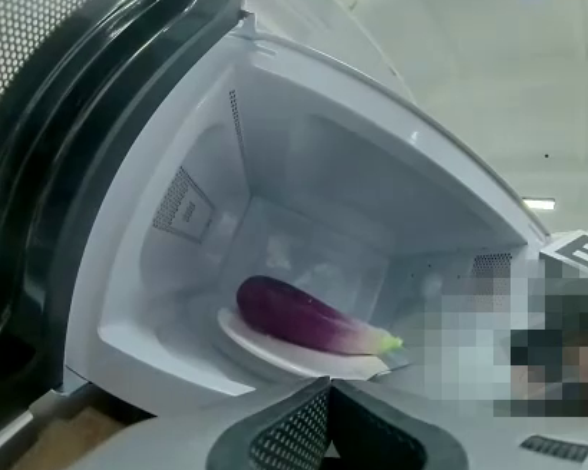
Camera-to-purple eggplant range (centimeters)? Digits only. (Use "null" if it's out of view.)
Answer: 15.3
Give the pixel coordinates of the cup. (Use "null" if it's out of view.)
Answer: null
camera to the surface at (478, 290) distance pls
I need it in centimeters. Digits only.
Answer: 16.7
